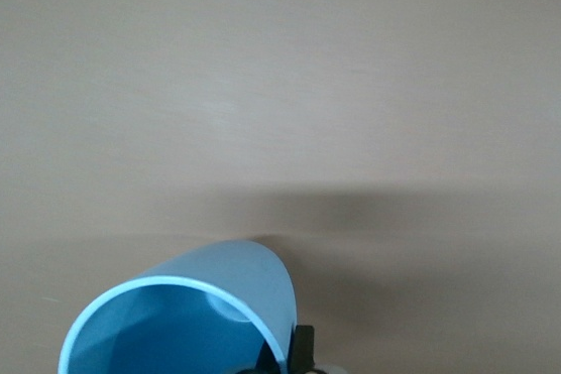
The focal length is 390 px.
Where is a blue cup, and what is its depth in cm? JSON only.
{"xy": [197, 318], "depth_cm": 20.8}
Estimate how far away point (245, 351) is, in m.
0.213
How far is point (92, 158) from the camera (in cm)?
26.5
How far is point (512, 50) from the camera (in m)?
0.262
